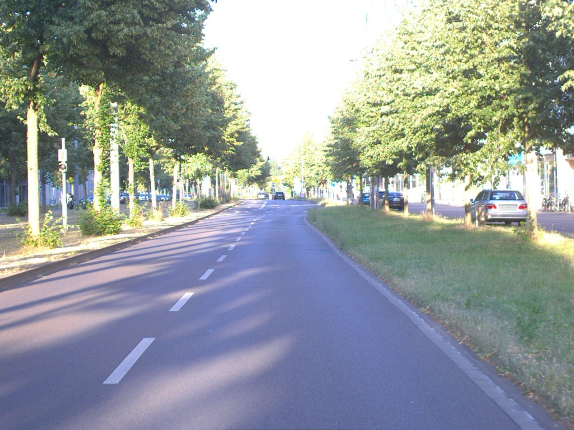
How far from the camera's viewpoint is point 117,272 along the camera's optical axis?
23.0 m

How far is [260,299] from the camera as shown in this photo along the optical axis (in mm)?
17193

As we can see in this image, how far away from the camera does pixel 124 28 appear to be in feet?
87.4

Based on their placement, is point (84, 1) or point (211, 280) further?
point (84, 1)

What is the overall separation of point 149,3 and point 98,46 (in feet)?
4.99

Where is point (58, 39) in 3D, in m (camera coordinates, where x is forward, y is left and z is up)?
(27.15, 5.05, 3.85)

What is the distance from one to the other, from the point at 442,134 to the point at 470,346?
2746 centimetres

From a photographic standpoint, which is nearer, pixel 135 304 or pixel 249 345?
pixel 249 345

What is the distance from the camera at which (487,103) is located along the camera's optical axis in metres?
29.8

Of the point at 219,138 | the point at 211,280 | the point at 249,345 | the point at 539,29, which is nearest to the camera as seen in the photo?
the point at 249,345

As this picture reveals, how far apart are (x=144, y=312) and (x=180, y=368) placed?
492 centimetres

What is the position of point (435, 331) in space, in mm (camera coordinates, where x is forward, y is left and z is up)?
(12999, -1573, -1231)

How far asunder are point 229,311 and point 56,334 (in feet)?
9.93

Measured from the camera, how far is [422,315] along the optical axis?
582 inches

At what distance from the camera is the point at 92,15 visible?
26681 mm

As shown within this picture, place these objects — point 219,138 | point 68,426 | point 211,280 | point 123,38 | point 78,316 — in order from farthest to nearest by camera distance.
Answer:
1. point 219,138
2. point 123,38
3. point 211,280
4. point 78,316
5. point 68,426

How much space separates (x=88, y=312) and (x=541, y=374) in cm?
740

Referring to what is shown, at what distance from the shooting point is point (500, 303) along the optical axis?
14.3 metres

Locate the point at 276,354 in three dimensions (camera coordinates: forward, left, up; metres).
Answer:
(11.31, 0.10, -1.27)

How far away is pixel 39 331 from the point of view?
1322 centimetres

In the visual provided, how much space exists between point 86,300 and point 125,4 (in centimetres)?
1145

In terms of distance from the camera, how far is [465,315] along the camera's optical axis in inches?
527

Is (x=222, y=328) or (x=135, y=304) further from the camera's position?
(x=135, y=304)
